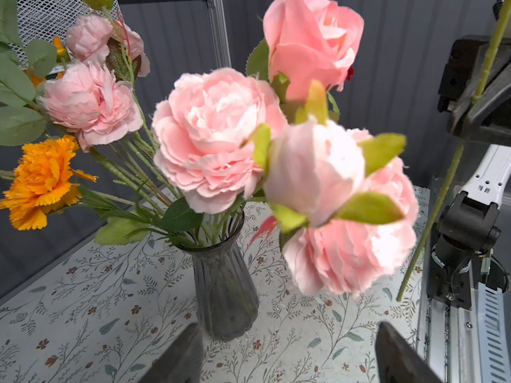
Which half of the photo, right or left, would you crop off to keep the green leaf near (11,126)?
[a] left
[b] right
[b] right
Advising a photographer using on-camera flash on two matching objects: which risks being overexposed, the rose near (217,106) or the green leaf?
[a] the green leaf
[b] the rose
[b] the rose
Subtracting the camera distance of the rose near (217,106) from that of the green leaf, is the result positive or negative?
[a] negative
[b] positive
[b] positive
Mirror the photo across its vertical centre line. From the green leaf, which way is the smoky ribbed vase now, right or left?
[a] right
[b] left
[b] left
With respect to the smoky ribbed vase, does a leftward slide of the gripper in the camera image move it toward it or away from it?
[a] away from it
[b] toward it
[b] toward it
